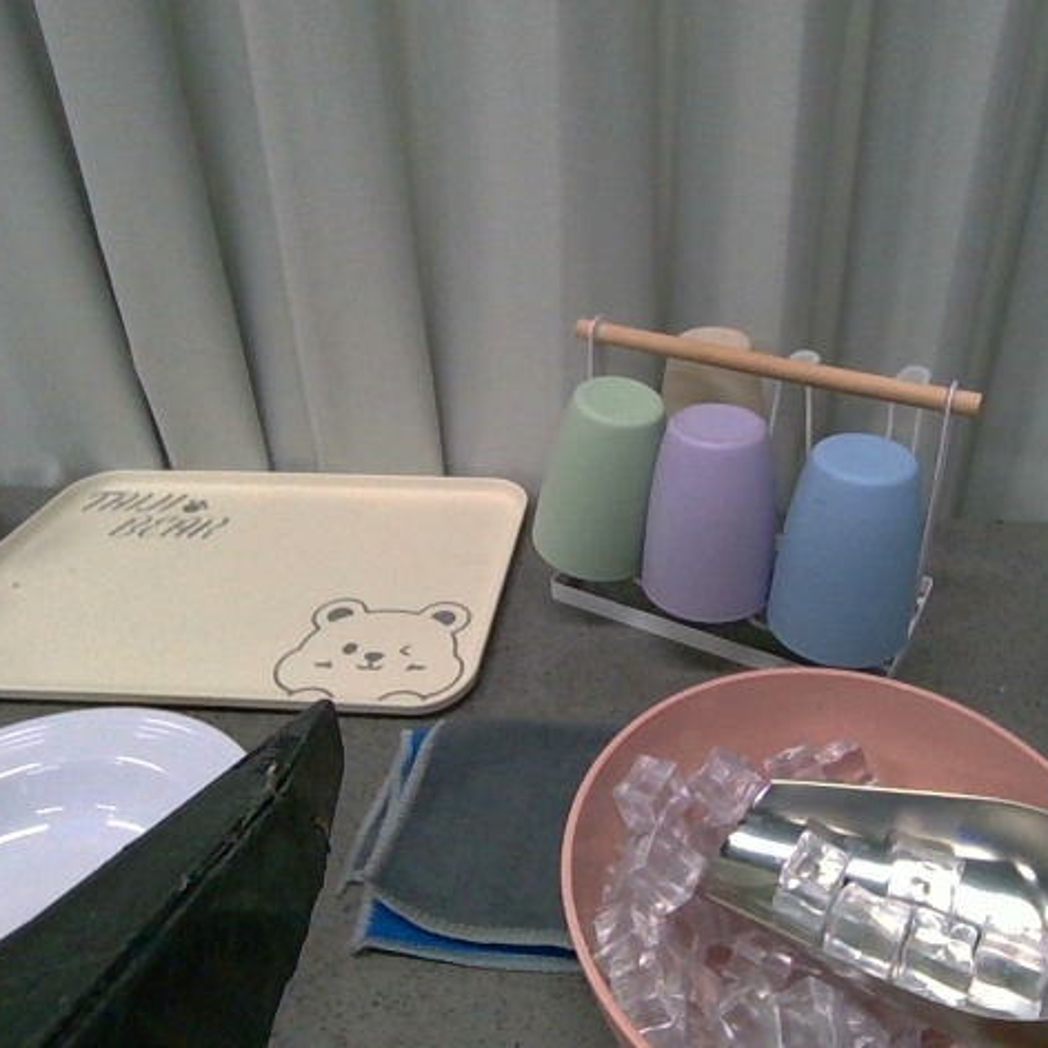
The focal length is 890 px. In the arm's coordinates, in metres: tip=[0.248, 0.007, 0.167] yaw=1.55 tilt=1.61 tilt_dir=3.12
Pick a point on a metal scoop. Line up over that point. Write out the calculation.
Metal scoop: pixel (946, 893)
Where the gripper would land: below the picture
Error right in the picture: about 0.102 m
Error up in the picture: about 0.134 m
Picture right, in the arm's axes = (cos(yaw), sin(yaw)) = (cos(1.55), sin(1.55)) = (0.021, 1.000)
Picture up, in the arm's axes = (-sin(yaw), cos(yaw)) = (-1.000, 0.021)
Move = error right * picture right + error up * picture up = 0.102 * (0.021, 1.000) + 0.134 * (-1.000, 0.021) = (-0.132, 0.105) m
Target = tip + move = (0.248, 0.007) + (-0.132, 0.105) = (0.116, 0.112) m
Distance to move = sqrt((-0.132)^2 + 0.105^2) = 0.169 m
Lined up before the move (within 0.02 m)? 0.169 >= 0.02, so no
